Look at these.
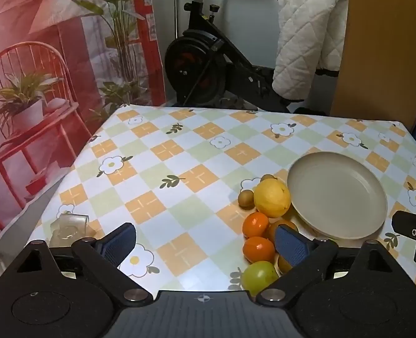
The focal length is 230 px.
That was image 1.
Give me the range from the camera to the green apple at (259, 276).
249 millimetres
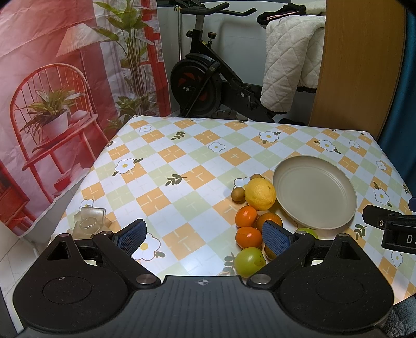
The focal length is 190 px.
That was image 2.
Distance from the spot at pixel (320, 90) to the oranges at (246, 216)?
614 millimetres
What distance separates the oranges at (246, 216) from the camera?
313 millimetres
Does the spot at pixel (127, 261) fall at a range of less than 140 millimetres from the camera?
yes
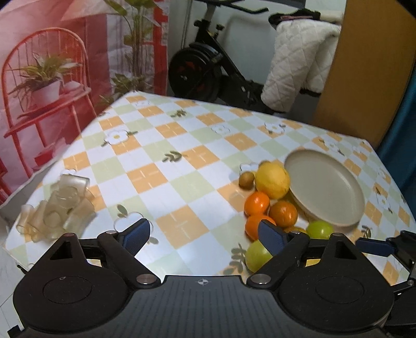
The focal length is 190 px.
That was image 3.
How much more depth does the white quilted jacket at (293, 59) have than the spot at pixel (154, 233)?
417 millimetres
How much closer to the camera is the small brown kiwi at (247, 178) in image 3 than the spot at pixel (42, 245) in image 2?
387 millimetres
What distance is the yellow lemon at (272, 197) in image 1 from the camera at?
322 millimetres
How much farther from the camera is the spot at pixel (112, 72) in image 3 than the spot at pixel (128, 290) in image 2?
730 millimetres
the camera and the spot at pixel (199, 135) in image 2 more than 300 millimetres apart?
yes
